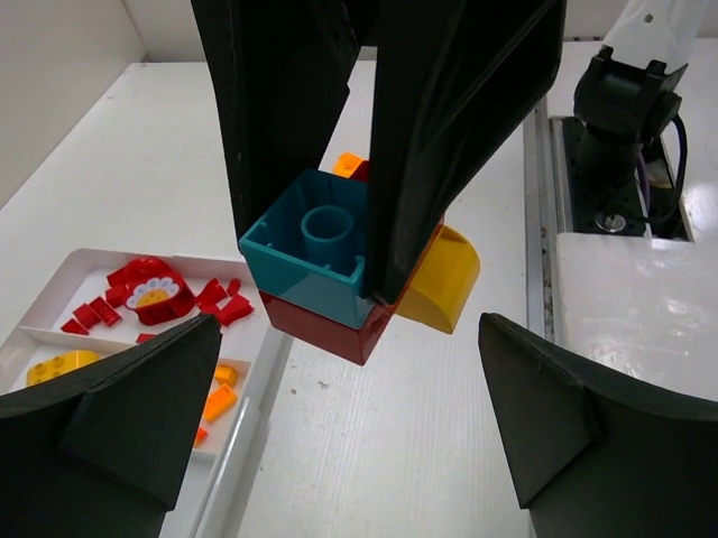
Q1. To head to the white tray at 205,520, should the small orange lego at 222,398 move down or up in the image?
A1. Down

Q2. gripper too close to the white tray at 205,520. which way should it move sideways, left or right?
A2. Right

Q3. From the camera's viewpoint, is the small orange lego at 222,398 to the left of the gripper? True or false?
A3. True

